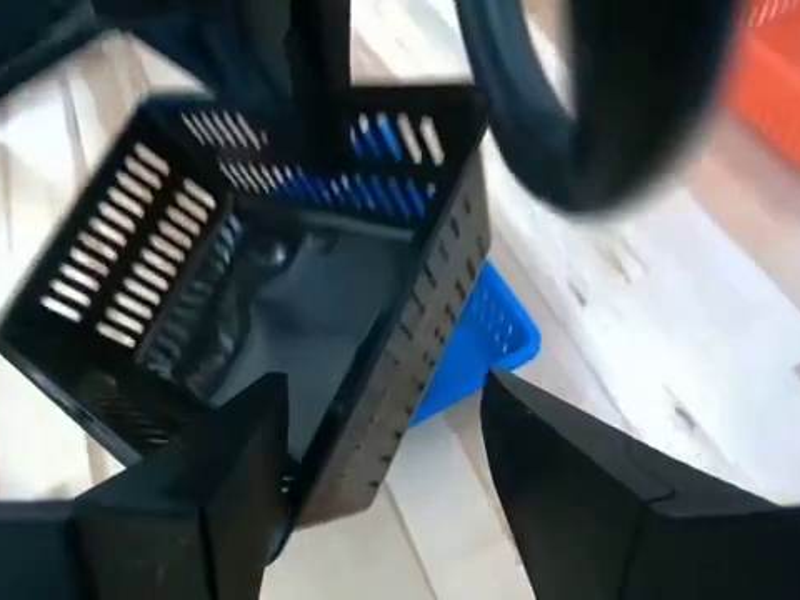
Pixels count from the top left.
The vertical component of the orange basket at (797, 84)'s offset from the gripper axis, in the wrist image, is 0.064 m up.
The distance from the fingertips to the blue basket at (492, 344) is 0.193 m.
Counting only the direction the gripper points, the orange basket at (797, 84) is ahead of the jaw tips by 0.172 m.
The sideways correction needed to align the end effector with the orange basket at (797, 84) is 0.205 m to the right.
